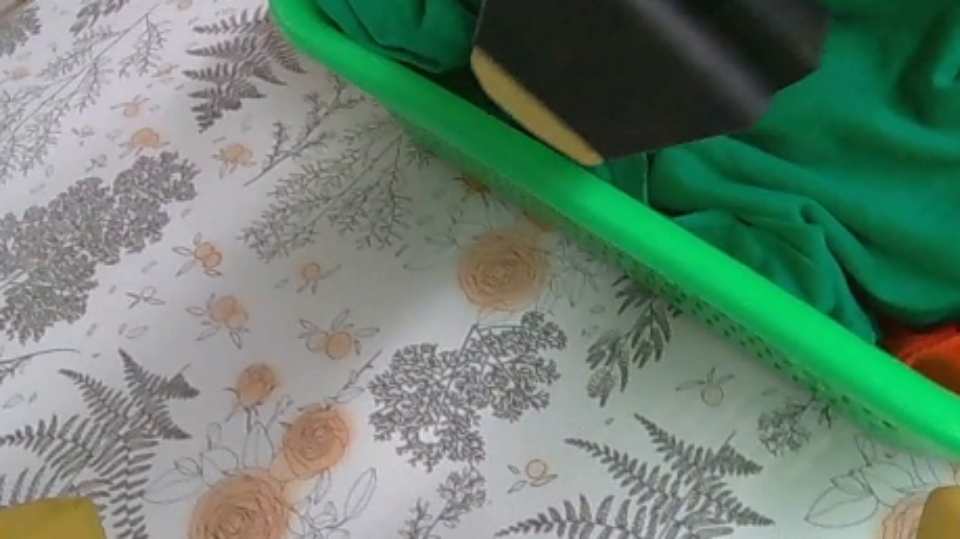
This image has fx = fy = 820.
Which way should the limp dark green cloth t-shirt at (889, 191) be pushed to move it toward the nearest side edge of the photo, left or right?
right

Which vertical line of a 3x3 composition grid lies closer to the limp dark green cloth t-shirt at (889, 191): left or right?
right

